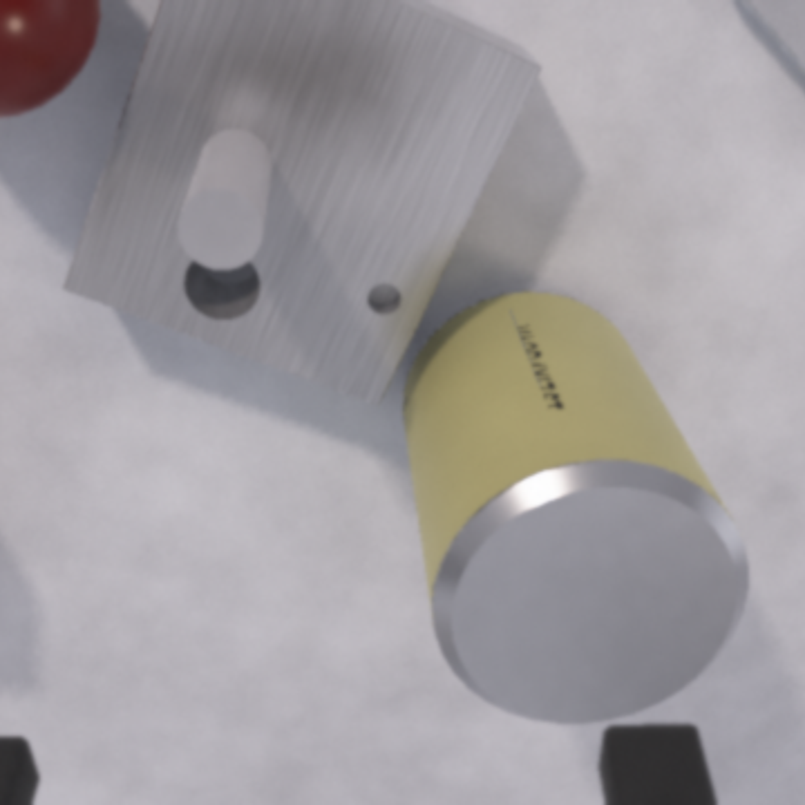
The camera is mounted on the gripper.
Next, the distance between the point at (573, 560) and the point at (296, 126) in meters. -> 0.127
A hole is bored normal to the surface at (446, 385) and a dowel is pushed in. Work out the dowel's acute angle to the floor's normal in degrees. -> 90
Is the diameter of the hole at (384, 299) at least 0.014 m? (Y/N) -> N.
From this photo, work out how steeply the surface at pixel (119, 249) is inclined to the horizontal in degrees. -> 0
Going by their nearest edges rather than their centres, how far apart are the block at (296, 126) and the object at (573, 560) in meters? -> 0.009
